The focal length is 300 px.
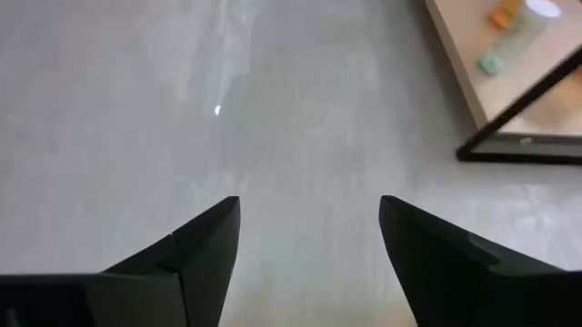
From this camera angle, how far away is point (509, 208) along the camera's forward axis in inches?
9.79

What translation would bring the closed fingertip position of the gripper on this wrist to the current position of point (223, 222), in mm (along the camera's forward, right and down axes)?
(-25, -29, -1)

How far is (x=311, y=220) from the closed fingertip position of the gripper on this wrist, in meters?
0.120

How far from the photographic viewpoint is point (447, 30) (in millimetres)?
302

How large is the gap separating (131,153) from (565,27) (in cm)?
46.3

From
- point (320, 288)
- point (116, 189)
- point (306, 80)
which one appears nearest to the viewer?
point (320, 288)

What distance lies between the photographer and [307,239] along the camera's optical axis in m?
0.218

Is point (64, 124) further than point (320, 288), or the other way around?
point (64, 124)

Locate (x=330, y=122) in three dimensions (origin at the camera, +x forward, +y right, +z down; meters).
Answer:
(0.279, 0.039, -0.037)

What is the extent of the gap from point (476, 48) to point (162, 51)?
0.313 m

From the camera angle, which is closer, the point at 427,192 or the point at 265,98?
the point at 427,192

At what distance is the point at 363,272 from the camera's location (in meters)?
0.207

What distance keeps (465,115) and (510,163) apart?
0.201 ft

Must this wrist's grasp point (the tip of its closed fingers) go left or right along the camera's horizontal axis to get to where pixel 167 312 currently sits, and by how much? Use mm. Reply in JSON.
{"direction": "left", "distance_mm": 33}

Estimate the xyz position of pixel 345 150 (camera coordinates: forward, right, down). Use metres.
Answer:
(0.264, 0.050, -0.010)

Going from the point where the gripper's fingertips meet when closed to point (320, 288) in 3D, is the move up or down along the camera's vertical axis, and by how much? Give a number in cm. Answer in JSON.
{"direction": "down", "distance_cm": 6.7}

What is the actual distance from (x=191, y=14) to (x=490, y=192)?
352 mm

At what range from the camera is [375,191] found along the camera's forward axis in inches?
9.65

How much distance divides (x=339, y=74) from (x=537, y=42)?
20.9 cm

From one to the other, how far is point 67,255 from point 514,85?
38.1 centimetres

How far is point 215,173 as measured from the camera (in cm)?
24.0

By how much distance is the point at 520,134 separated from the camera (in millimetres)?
240

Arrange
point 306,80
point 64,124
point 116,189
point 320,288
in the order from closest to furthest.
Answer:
point 320,288
point 116,189
point 64,124
point 306,80

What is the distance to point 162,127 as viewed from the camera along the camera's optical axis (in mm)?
255

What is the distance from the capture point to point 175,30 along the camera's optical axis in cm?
31.7

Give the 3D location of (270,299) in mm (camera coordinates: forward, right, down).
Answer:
(192, -12, 89)

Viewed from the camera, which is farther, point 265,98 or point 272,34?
point 272,34
